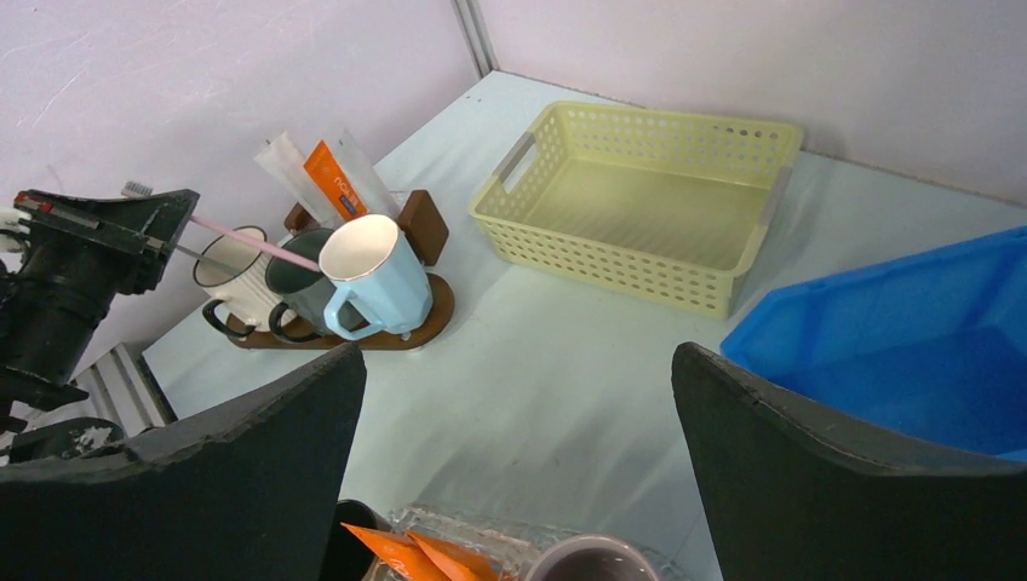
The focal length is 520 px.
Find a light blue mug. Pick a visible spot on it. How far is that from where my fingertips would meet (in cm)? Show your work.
Where the fingertips would meet: at (515, 352), depth ≈ 14.9 cm
Light blue mug: at (368, 263), depth ≈ 50.0 cm
Forward = object depth - fingertip depth = 50.0 - 14.9 = 35.1 cm
Right of the fingertips ≈ -14.2 cm
Down from the fingertips ≈ -4.5 cm
Straight-line distance = √(forward² + right² + down²) = √(35.1² + (-14.2)² + (-4.5)²) = 38.1 cm
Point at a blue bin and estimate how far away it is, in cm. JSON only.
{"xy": [893, 338], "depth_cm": 42.1}
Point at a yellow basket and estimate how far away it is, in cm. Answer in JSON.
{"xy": [636, 208], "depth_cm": 60.9}
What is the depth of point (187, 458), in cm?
7.1
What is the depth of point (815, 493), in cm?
7.8
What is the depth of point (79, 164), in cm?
61.5
